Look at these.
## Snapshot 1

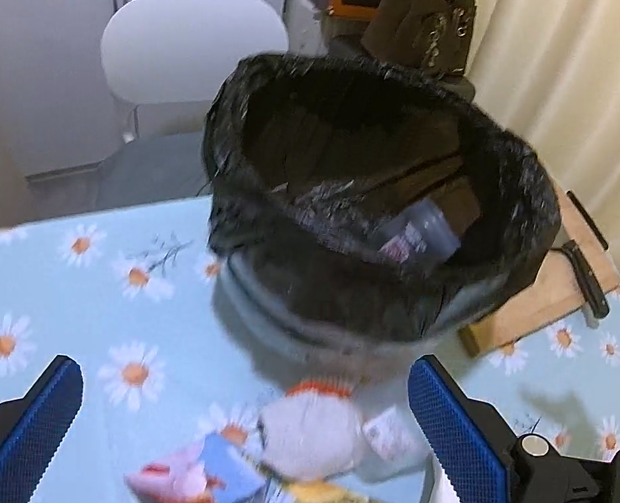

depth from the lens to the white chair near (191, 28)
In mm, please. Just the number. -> 736
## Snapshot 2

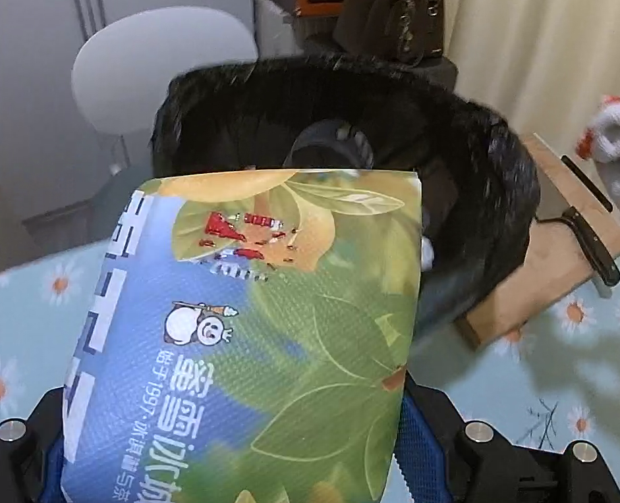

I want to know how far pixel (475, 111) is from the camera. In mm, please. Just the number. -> 277
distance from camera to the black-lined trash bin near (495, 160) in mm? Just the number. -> 245
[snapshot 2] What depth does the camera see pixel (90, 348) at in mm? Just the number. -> 81
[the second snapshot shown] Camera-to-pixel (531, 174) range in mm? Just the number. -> 223
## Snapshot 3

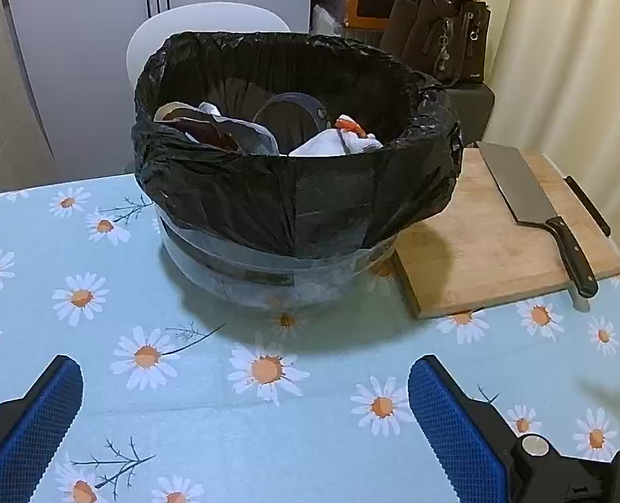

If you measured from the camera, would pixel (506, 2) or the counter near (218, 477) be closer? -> counter near (218, 477)
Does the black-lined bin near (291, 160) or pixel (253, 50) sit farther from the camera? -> pixel (253, 50)
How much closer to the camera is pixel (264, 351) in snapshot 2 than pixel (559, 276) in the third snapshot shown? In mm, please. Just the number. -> 332
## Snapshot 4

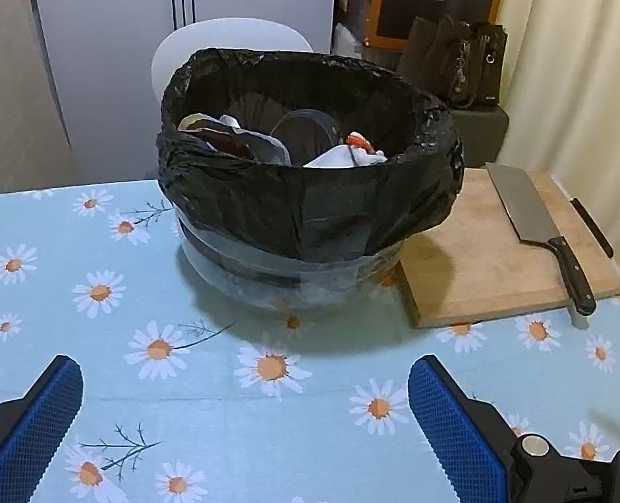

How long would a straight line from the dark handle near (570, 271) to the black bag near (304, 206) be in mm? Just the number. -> 379
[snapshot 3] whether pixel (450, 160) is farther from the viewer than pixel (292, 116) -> No
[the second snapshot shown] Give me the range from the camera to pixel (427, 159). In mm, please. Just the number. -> 347
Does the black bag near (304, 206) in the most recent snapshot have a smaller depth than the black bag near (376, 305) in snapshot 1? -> No
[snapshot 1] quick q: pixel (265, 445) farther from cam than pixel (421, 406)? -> Yes
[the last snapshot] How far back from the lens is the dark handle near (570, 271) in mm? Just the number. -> 432
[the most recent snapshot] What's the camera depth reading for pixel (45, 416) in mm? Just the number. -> 76
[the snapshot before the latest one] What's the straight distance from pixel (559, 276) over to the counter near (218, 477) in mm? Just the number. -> 419
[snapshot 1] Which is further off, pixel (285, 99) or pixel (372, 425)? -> pixel (285, 99)
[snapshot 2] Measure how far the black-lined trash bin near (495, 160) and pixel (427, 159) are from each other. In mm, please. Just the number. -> 106
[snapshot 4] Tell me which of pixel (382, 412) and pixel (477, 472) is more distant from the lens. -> pixel (382, 412)
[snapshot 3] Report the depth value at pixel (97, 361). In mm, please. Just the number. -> 312
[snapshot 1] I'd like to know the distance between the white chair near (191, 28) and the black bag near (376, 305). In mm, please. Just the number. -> 769
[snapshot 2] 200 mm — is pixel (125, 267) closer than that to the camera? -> Yes
